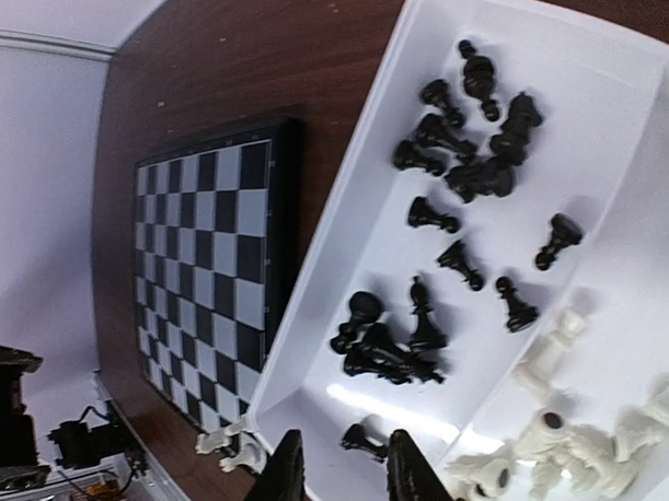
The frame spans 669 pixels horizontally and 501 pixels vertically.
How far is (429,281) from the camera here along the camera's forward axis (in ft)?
0.581

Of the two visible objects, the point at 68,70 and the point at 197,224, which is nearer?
the point at 197,224

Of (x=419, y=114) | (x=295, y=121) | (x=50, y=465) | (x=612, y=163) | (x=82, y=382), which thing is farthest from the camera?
(x=82, y=382)

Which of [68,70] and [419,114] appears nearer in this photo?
[419,114]

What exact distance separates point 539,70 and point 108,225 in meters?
0.624

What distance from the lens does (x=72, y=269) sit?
63.9 centimetres

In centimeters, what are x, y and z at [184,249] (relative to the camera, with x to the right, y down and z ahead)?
(-13.4, 0.0, 31.5)

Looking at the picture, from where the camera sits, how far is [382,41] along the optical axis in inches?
7.54

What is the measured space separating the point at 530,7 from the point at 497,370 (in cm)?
15.3

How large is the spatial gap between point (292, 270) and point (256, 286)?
2.9 cm

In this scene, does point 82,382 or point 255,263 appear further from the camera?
point 82,382

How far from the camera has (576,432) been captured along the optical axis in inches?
4.97

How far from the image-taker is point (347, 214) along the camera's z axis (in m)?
0.176

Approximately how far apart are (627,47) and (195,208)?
1.006ft

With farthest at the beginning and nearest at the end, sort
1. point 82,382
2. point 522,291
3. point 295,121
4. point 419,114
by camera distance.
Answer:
point 82,382 > point 295,121 > point 419,114 > point 522,291

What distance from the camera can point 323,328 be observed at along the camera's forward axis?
219 millimetres

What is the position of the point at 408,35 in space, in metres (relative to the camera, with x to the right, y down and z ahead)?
(0.032, -0.092, 0.139)

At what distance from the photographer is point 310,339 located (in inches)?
8.45

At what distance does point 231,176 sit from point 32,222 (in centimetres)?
61.1

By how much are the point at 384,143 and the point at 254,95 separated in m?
0.152

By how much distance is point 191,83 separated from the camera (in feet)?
1.124

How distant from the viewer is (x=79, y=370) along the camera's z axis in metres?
0.657

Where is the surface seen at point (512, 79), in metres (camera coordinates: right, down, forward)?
(0.081, -0.078, 0.143)
